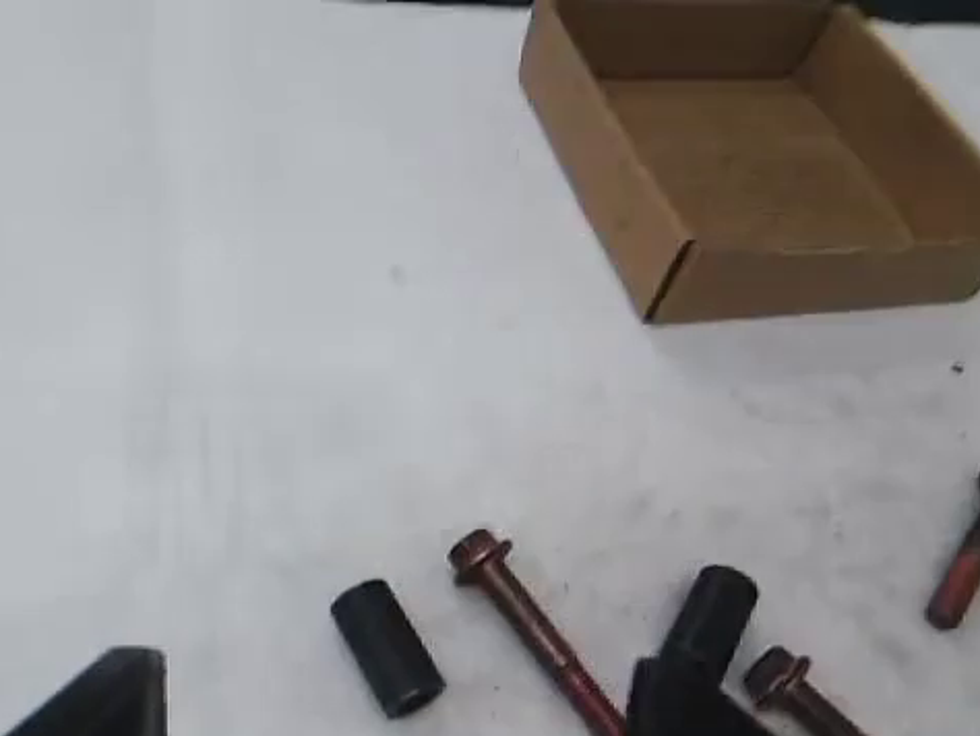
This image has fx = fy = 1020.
Given the box @ (770, 156) and the black sleeve @ (387, 648), return the one farther from the camera.
(A) the box (B) the black sleeve
-> A
Determine whether the black sleeve @ (387, 648) is narrower than 3cm.
(A) No (B) Yes
-> B
What's the physical length of the black sleeve @ (387, 648)?
(A) 1cm (B) 4cm (C) 2cm
-> B
Camera distance of the bolt @ (536, 639)?
(A) 28cm (B) 50cm
-> A
How far does the bolt @ (536, 639) sit from the box @ (770, 156)?
(A) 16cm (B) 28cm (C) 5cm (D) 9cm
-> B
